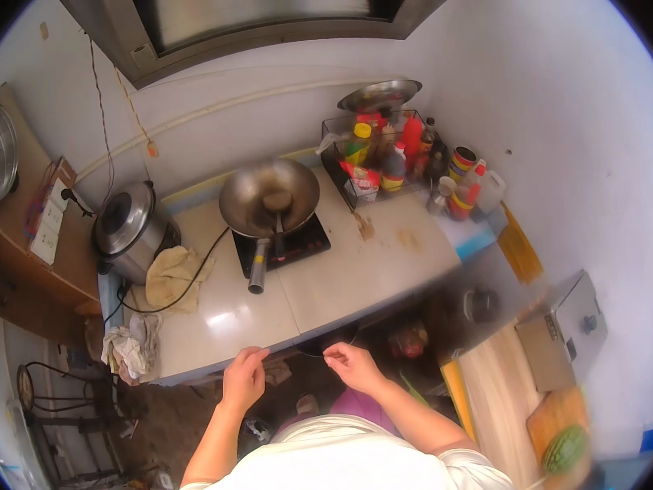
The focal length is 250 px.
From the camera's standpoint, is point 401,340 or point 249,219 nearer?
point 249,219

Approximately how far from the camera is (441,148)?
903 millimetres

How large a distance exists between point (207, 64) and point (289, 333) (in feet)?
2.95

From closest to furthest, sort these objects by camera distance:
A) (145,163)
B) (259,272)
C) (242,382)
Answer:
(242,382) → (259,272) → (145,163)

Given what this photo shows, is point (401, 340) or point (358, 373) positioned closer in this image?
point (358, 373)

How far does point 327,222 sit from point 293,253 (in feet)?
0.60

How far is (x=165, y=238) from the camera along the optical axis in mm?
656

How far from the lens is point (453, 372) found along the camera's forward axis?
54.5 cm

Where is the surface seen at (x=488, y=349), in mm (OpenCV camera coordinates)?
(466, 289, 561)

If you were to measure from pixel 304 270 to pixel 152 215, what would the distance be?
1.624 ft

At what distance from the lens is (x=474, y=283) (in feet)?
3.02

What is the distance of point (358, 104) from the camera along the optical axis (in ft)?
2.62

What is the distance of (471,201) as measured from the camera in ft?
2.63

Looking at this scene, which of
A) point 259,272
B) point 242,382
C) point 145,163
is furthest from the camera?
point 145,163

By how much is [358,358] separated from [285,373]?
0.94 m

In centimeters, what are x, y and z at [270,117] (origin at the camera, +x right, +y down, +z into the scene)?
(-19.5, -45.5, 79.5)

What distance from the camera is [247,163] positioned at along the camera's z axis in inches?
30.52

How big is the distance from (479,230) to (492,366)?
0.54 meters

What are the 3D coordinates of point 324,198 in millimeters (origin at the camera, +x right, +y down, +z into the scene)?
(-6, -167, 897)

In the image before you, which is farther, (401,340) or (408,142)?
(401,340)

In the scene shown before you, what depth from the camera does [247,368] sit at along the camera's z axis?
0.36 meters

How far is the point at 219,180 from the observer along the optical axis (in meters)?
0.83

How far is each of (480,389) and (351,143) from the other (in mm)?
839
